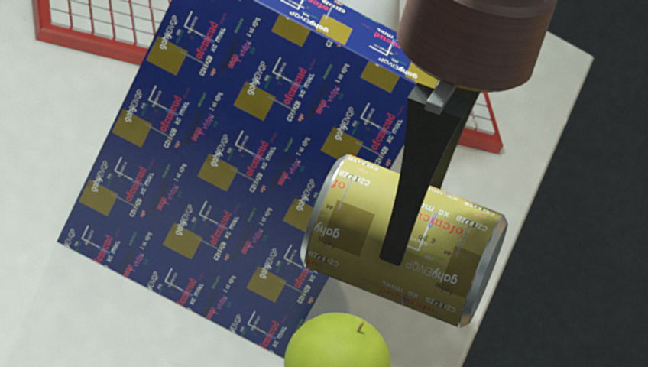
The z-distance from the camera to the can at (432, 254) is 157 centimetres.
A string stretched from the can at (432, 254) to the box at (240, 154) would measure 38 centimetres.
Checking the surface at (547, 57) against the surface at (416, 31), the one with less depth is the surface at (416, 31).
The distance between the lens and the box at (240, 154) is 192 centimetres.
The surface at (234, 193) has a depth from the camera of 193 centimetres.
